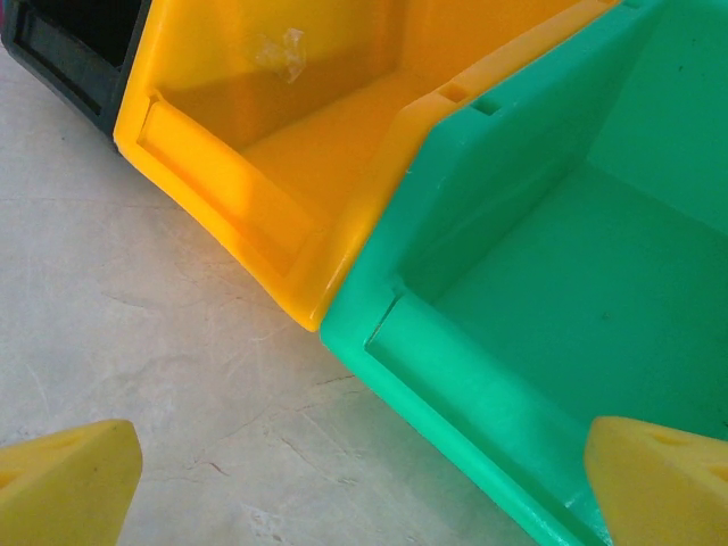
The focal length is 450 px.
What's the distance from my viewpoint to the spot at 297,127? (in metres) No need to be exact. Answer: 0.23 m
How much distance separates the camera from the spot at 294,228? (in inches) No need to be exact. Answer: 5 in
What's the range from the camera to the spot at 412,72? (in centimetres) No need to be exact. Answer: 26 cm
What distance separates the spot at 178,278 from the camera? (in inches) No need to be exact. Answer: 7 in
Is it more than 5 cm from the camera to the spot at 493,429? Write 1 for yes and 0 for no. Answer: 1
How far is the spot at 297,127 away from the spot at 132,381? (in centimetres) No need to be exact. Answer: 14 cm
